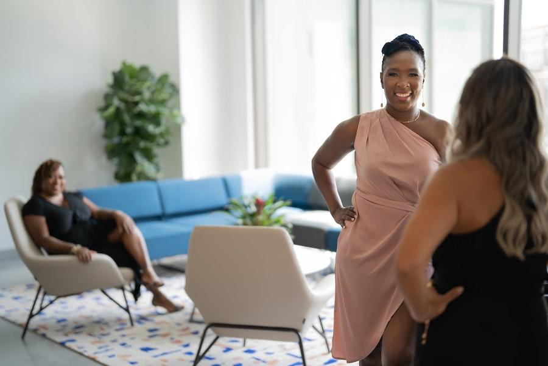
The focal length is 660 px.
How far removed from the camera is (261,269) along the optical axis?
127 inches

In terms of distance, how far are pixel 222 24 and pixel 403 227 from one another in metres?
5.96

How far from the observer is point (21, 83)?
23.1 feet

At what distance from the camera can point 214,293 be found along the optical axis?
334 centimetres

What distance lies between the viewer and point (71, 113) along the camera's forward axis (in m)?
7.40

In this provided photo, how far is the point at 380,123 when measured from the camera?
253cm

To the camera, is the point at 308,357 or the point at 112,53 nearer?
the point at 308,357

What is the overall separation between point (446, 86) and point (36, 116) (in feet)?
14.1

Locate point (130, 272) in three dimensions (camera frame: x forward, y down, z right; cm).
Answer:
(456, 62, -99)

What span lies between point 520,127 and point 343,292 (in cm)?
122

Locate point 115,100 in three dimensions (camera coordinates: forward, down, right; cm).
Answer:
(768, -96, -184)

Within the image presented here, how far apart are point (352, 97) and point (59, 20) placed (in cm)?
331

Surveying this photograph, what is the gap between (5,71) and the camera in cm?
693

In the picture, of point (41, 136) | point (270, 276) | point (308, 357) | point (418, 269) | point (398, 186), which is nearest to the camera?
point (418, 269)

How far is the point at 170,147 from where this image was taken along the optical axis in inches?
309

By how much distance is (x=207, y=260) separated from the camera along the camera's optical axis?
10.8ft

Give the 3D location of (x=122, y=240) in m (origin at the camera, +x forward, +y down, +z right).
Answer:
(4.89, 0.42, -1.12)

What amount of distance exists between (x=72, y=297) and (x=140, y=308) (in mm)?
718

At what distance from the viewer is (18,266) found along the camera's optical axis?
259 inches

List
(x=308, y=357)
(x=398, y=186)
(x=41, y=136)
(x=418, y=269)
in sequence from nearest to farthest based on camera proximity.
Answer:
1. (x=418, y=269)
2. (x=398, y=186)
3. (x=308, y=357)
4. (x=41, y=136)

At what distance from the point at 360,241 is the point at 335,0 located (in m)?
5.08

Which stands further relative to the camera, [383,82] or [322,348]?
[322,348]

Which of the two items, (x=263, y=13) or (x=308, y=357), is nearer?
(x=308, y=357)
